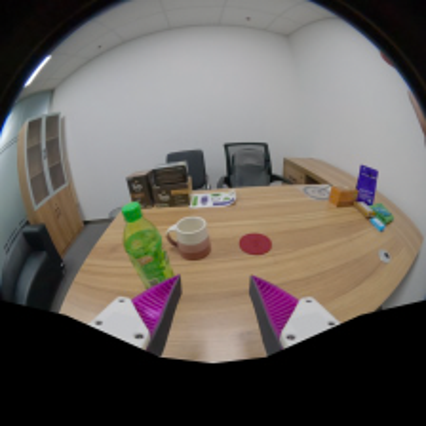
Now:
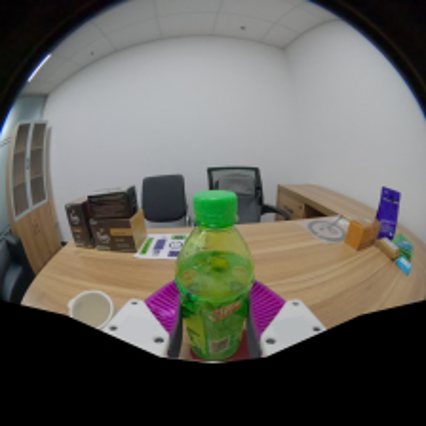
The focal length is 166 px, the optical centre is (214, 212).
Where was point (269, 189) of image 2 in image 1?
[276, 161]
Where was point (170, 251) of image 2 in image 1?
[213, 203]
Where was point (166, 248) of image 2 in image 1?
[210, 201]
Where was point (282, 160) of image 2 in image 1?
[288, 136]
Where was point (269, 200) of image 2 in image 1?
[276, 171]
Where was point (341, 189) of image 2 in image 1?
[338, 164]
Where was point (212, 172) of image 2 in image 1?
[228, 147]
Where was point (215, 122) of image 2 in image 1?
[228, 103]
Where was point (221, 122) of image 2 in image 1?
[233, 103]
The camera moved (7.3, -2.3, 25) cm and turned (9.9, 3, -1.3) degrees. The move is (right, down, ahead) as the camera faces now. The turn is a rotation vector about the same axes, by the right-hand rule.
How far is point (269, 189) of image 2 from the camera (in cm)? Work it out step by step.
Same point in image 1: (276, 161)
Lens distortion: too large to triangulate
Depth by eye ≈ 168.3 cm
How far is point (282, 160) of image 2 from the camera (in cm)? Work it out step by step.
Same point in image 1: (288, 136)
Lens distortion: too large to triangulate
Depth by eye ≈ 160.1 cm
